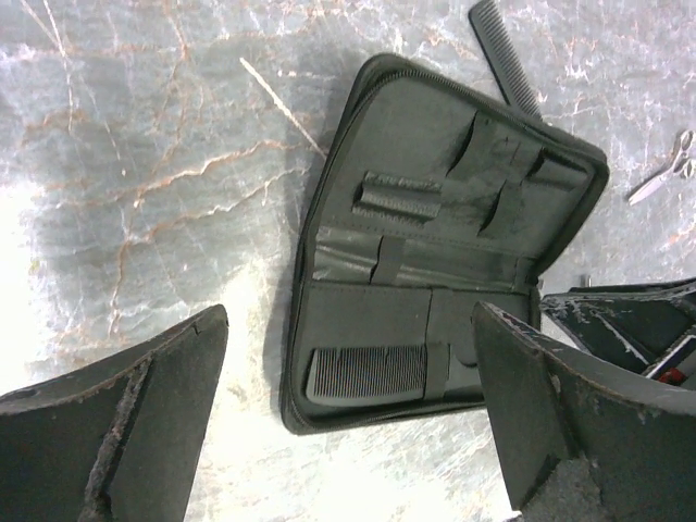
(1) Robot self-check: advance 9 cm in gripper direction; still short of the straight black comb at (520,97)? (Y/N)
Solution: Y.
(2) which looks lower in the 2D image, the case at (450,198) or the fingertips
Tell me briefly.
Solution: The fingertips are lower in the 2D image.
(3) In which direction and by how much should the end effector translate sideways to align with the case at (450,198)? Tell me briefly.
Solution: For the case at (450,198): 6.1 cm right.
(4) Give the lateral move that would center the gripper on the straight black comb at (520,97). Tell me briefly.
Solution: 12.8 cm right or so.
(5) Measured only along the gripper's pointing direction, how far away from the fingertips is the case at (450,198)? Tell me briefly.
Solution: 11.7 cm in the pointing direction.
